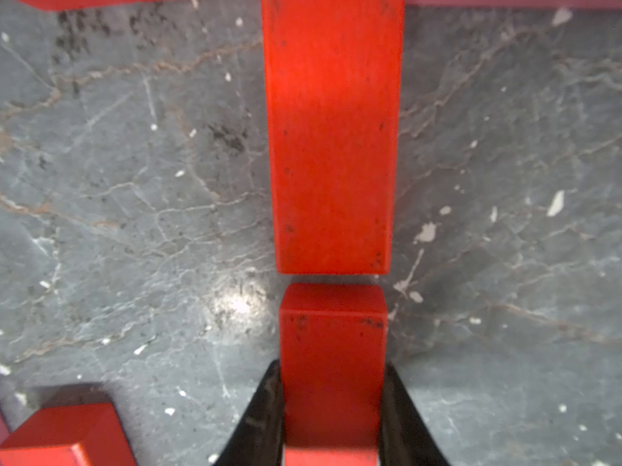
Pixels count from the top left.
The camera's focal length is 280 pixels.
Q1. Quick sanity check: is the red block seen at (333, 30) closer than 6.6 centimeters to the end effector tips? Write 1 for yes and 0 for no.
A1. 0

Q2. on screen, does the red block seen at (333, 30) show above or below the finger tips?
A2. above

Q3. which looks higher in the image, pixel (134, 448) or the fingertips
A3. the fingertips

